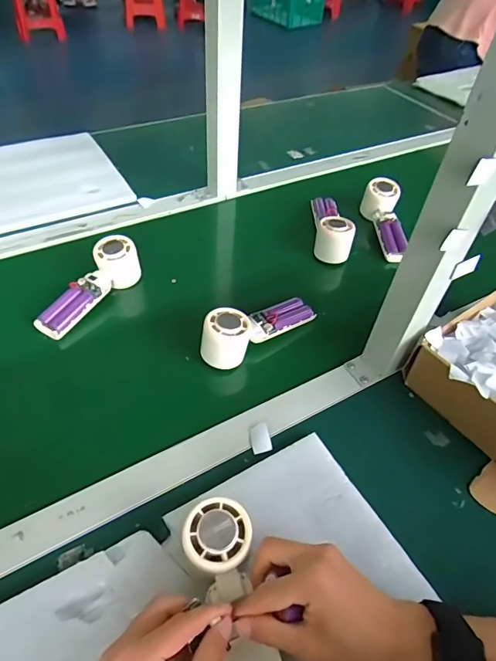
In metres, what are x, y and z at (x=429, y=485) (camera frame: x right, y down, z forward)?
(0.189, 0.162, 0.451)

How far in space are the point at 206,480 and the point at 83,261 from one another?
392 mm

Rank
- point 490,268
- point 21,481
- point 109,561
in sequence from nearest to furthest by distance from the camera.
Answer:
point 109,561
point 21,481
point 490,268

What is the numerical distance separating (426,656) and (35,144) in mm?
985

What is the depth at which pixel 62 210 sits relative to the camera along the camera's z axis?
2.387 feet

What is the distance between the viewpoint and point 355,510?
0.415 metres

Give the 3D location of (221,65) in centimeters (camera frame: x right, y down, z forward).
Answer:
(-3.8, -38.0, 61.9)

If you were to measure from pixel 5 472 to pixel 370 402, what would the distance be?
0.468m

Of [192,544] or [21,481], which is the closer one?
[192,544]

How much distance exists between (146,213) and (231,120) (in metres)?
0.204

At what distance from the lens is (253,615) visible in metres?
0.312

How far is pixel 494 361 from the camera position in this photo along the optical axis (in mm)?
460

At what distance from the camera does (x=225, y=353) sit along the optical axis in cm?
51.3

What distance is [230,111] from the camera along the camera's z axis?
0.669 meters

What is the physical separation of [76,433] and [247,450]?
28.2cm

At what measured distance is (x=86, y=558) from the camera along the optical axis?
14.96 inches

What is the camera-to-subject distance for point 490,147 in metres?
0.316

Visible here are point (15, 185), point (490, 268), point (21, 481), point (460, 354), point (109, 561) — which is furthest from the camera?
point (490, 268)

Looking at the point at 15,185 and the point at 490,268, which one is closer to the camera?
the point at 15,185

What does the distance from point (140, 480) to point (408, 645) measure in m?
0.265

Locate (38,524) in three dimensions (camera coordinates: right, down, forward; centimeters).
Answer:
(-19.4, 17.9, 39.9)

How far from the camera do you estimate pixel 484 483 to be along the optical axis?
44.6 cm

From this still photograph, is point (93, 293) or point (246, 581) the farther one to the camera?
point (93, 293)
